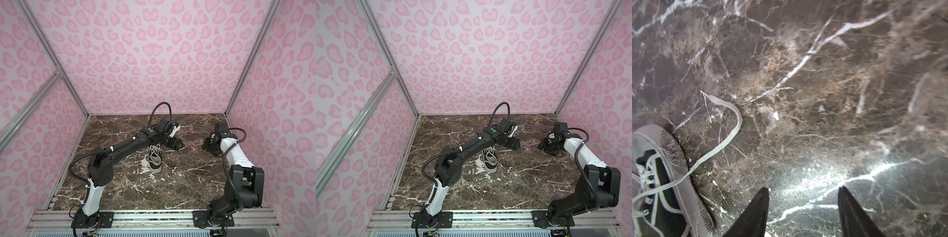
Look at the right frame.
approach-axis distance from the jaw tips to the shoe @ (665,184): 0.10 m.
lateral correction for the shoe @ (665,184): Left.
